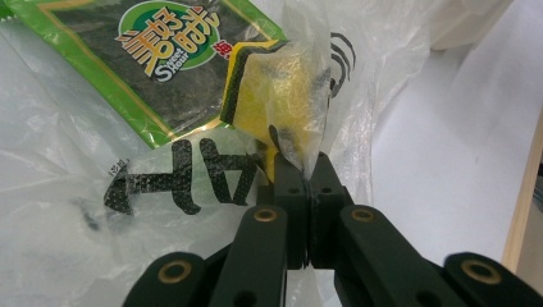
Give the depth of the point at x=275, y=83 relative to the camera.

Its depth is about 8.7 cm.

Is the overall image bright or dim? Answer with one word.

Bright

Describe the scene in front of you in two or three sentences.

A black gripper reaches in from the bottom of the view, its jaws at a piece of clear plastic with something yellow and black behind it. A crinkled, translucent plastic bag with black printed characters is spread around it, and a green-edged snack packet lies at the upper left. A plain white surface and a light brown edge are visible on the right.

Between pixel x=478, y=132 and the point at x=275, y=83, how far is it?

Somewhere around 19.6 cm.

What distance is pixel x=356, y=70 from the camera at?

Looks like 19.0 cm.

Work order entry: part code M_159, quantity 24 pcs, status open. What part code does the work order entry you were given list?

M_159

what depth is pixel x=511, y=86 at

About 24.6 cm from the camera.

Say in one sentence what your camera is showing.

A black gripper is closing on clear plastic with yellow and black packaging, next to a green-edged packet on a translucent plastic bag.

